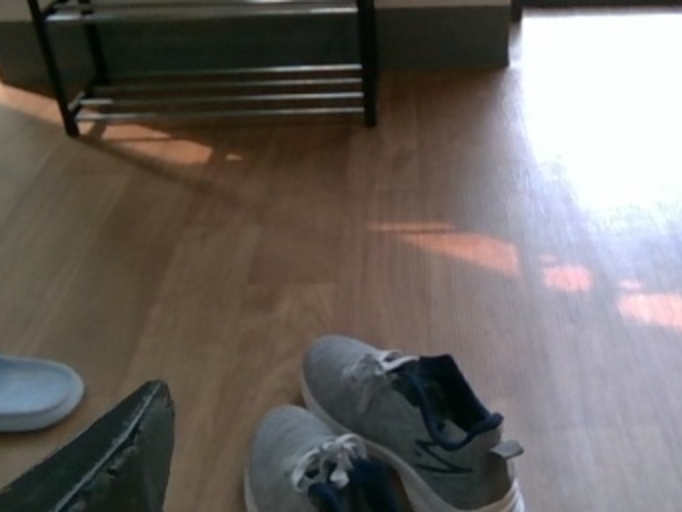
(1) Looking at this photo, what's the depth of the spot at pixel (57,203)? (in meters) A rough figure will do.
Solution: 1.15 m or so.
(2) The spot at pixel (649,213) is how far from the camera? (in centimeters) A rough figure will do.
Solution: That's 103 cm.
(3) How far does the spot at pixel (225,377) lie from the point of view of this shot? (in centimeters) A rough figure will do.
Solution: It's roughly 83 cm from the lens.
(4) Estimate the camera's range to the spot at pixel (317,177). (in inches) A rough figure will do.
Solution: About 46 in.
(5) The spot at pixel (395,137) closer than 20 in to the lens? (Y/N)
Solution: N
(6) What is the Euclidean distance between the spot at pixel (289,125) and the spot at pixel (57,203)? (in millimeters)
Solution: About 381 mm, straight-line.
